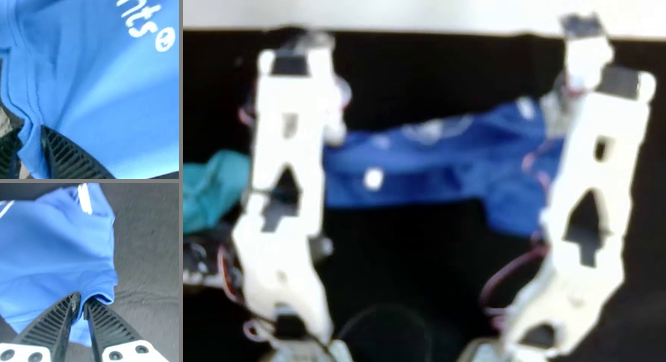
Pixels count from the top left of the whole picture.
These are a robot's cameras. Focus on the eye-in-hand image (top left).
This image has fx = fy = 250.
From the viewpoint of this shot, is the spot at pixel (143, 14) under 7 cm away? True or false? False.
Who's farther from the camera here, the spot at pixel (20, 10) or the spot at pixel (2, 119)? The spot at pixel (2, 119).
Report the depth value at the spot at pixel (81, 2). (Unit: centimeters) Roughly 16.4 cm.
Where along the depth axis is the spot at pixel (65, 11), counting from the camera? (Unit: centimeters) Roughly 16.3 cm.
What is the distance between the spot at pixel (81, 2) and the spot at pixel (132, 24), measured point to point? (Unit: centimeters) Roughly 3.8 cm.
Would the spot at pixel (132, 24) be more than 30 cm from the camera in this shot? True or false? False.
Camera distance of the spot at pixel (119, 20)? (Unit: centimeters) Roughly 17.4 cm.
